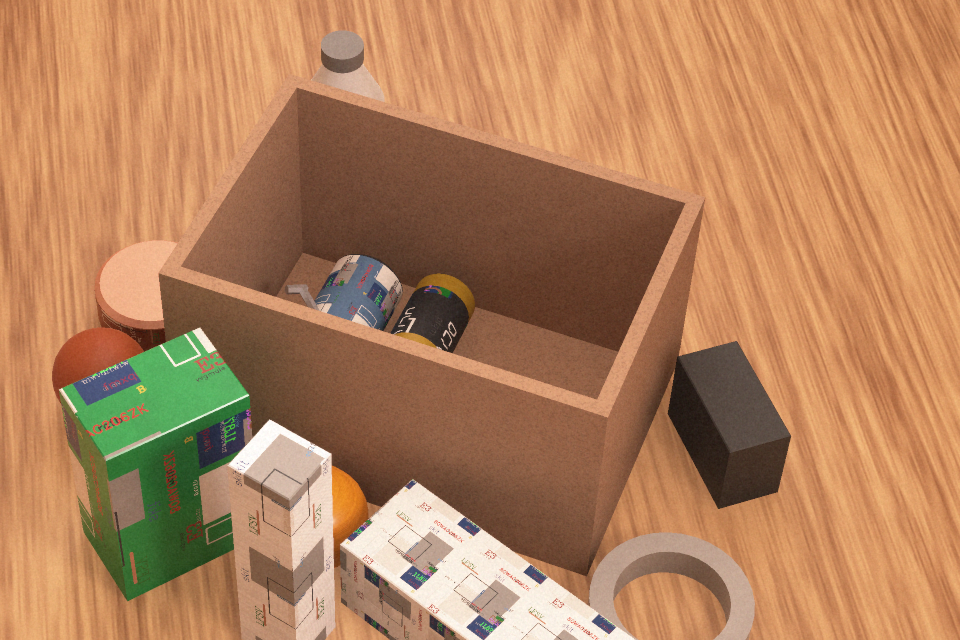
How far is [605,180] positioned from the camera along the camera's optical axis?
1436 millimetres

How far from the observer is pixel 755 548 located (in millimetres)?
1452

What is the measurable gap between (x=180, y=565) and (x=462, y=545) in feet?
0.628

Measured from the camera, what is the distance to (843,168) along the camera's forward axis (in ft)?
5.548

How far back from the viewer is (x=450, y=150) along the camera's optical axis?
4.823 feet

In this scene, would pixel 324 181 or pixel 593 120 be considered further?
pixel 593 120

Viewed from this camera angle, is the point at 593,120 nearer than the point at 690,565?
No

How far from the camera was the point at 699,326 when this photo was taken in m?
1.579

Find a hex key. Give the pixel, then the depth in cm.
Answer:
(303, 294), 150.8 cm

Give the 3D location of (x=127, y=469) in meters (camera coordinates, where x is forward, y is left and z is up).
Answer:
(1.309, 0.213, -0.090)

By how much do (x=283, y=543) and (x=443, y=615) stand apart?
119 mm

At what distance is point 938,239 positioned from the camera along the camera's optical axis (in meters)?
1.645

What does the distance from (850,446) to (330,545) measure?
40.0 centimetres

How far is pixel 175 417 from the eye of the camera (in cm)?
131.4

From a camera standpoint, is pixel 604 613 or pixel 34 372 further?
pixel 34 372

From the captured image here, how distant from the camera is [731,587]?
1402 mm

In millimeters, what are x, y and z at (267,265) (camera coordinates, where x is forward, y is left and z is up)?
(1537, 151, 39)

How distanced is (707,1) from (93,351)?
0.643 metres
